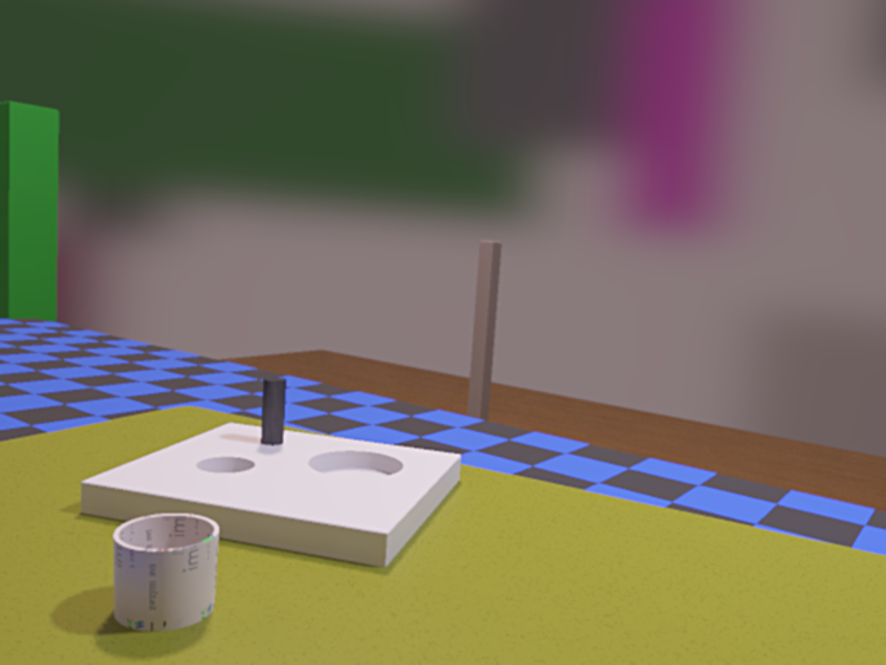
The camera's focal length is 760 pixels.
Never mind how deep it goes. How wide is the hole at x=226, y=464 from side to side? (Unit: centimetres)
Approximately 3.0cm
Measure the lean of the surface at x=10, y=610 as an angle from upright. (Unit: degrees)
Approximately 90 deg
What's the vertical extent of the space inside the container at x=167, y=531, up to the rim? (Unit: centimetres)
Approximately 2.2cm
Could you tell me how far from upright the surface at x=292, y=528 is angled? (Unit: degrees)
Approximately 0 deg
